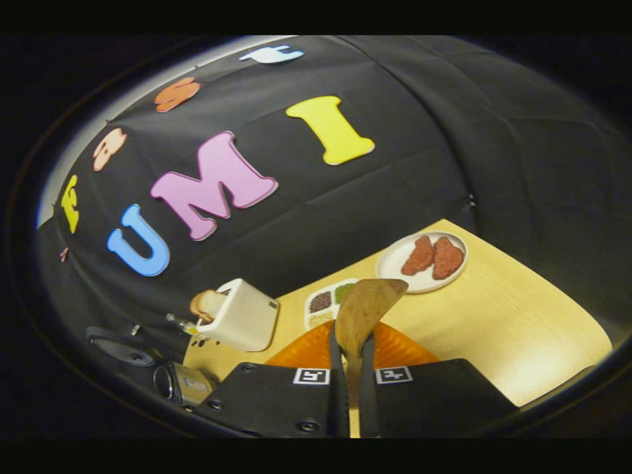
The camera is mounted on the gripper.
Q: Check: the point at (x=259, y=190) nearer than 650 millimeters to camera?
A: yep
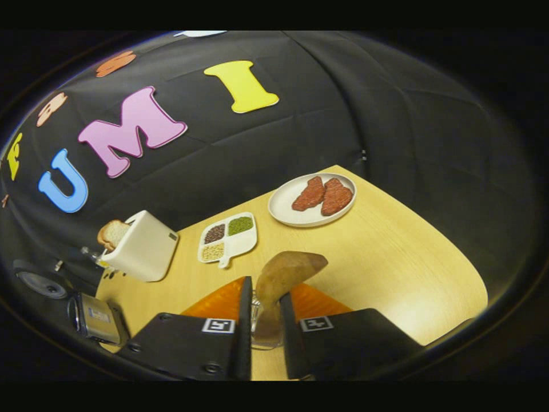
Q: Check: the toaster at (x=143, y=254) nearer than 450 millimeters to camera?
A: yep
